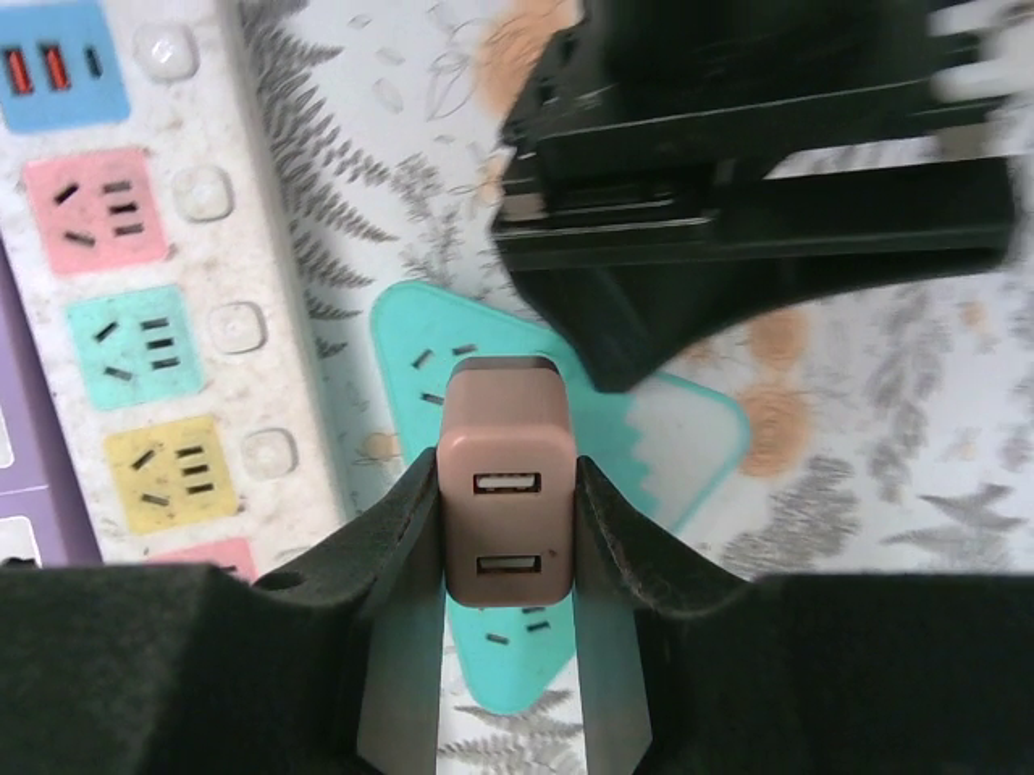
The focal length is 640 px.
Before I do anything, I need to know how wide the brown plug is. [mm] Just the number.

25

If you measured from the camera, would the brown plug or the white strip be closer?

brown plug

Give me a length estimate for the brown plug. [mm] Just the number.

53

